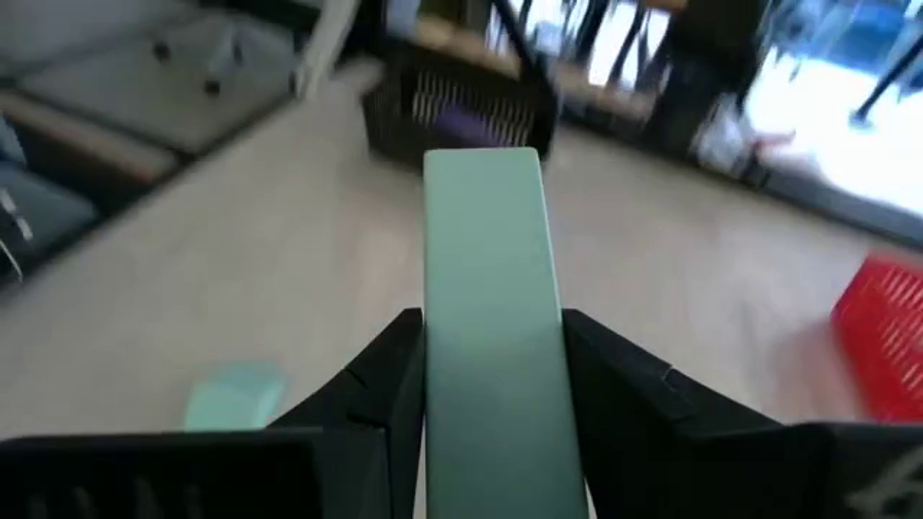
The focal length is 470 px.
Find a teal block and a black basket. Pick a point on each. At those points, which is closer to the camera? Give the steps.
Teal block: at (505, 475), depth: about 7.7 cm
Black basket: at (434, 81), depth: about 44.7 cm
Depths: 7.7 < 44.7
Closer to the camera: teal block
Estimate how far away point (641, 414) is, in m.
0.067
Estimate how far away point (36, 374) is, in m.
0.216
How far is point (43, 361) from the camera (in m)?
0.221
